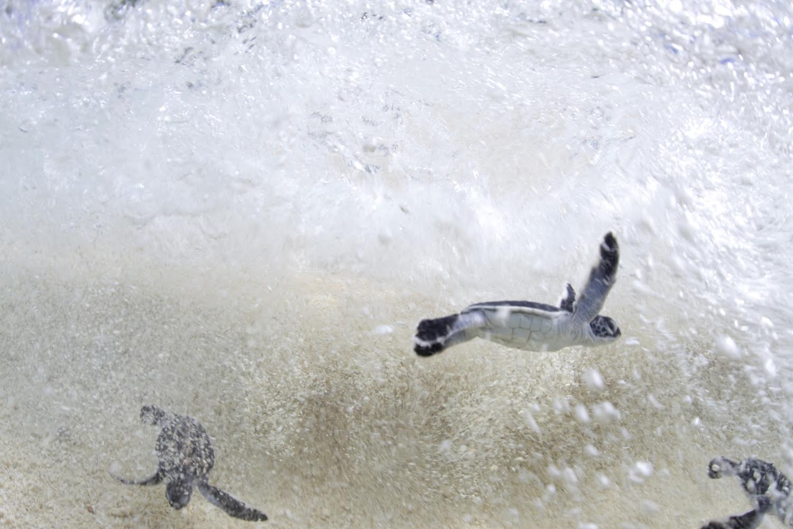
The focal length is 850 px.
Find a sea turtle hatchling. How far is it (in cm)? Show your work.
Pixel: (534, 318)
Edges: (415, 346), (605, 299)
Size in the image = sqrt((605 - 415)^2 + (346 - 299)^2) = 196 px
Physical size ≈ 8.0 cm
Depth = focal length * physical size / size in the image = 850 * 8.0 / 196 = 34.7 cm
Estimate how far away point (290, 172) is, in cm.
40.2
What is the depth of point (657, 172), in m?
0.393
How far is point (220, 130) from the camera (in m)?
0.420
